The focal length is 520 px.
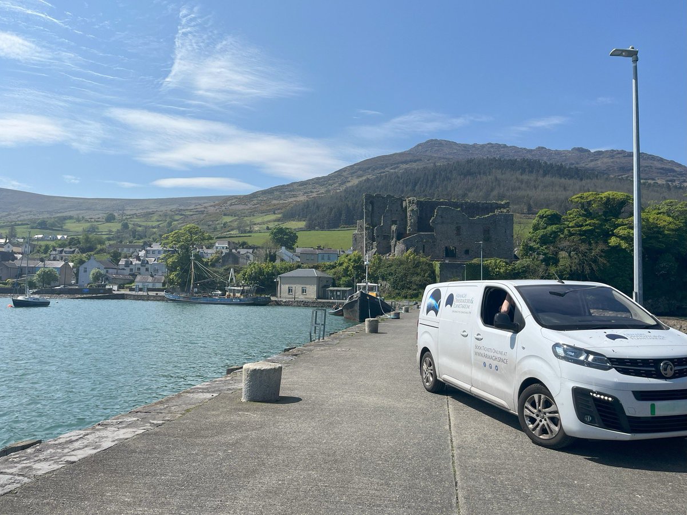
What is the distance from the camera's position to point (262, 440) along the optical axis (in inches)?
240

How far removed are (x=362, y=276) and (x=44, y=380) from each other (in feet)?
193

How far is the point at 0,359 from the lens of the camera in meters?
25.1

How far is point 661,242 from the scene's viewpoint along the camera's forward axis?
5087 centimetres

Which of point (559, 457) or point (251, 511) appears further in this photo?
point (559, 457)

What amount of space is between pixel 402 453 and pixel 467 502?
1355 millimetres

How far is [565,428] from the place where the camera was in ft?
17.8

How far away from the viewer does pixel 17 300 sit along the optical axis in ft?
252

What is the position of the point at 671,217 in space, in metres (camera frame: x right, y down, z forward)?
(33.33, -4.01, 52.90)

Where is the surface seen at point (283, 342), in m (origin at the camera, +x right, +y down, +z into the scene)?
(-3.56, 5.09, 30.94)

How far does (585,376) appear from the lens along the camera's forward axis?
5223 millimetres

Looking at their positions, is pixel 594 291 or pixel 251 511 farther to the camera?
pixel 594 291

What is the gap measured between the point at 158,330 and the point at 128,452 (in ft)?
121

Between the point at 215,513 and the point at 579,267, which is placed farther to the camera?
the point at 579,267

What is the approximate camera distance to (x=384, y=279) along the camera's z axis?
231 ft

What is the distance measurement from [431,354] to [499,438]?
2614mm

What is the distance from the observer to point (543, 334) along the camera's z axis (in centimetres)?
582

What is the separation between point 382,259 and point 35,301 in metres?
51.5

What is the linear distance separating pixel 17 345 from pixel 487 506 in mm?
34190

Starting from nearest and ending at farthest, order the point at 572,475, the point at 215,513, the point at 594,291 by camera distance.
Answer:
1. the point at 215,513
2. the point at 572,475
3. the point at 594,291

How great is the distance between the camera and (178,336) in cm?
3547

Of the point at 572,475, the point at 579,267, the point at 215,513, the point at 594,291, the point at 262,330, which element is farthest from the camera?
the point at 579,267

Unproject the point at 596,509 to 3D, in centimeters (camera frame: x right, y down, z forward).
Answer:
(205, 205, 423)
